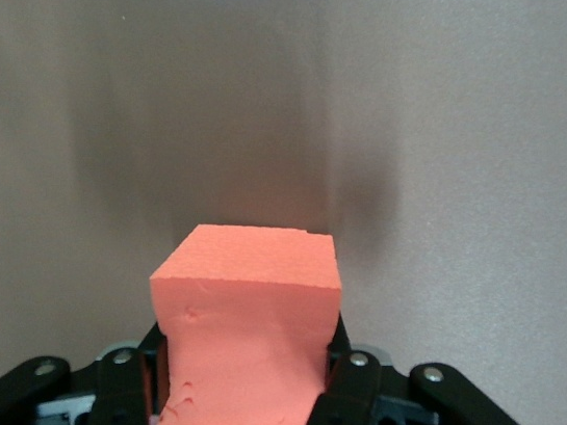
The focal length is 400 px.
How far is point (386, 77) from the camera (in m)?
0.159
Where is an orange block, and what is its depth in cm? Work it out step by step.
Position in the image: (247, 296)
Endpoints: (160, 327), (334, 327)
Apparent size = 334 − 160 = 174 px
Physical size ≈ 5.4 cm
Depth = focal length × physical size ÷ apparent size = 400 × 5.4 ÷ 174 = 12.4 cm
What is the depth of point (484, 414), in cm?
9.3
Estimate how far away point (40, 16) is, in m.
0.185
